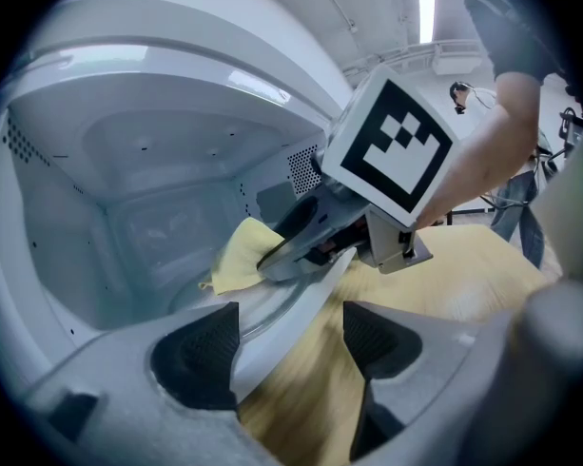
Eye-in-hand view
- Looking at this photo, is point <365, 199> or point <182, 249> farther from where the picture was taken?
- point <182, 249>
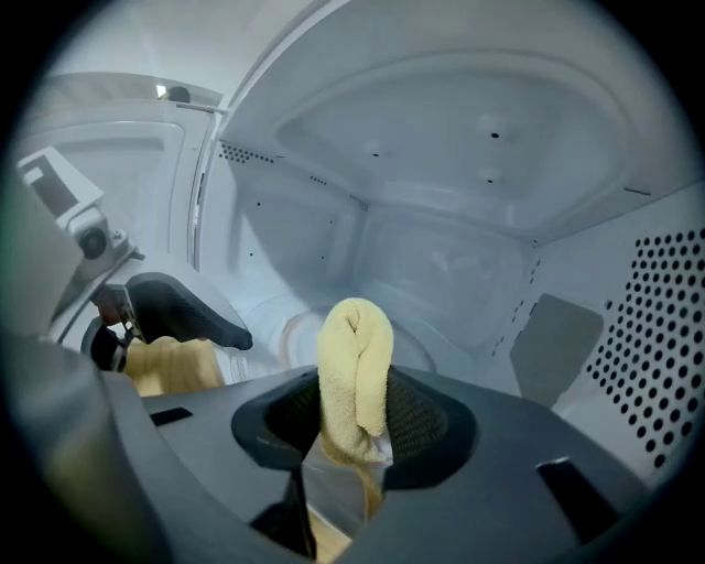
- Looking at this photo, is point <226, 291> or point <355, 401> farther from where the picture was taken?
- point <226, 291>
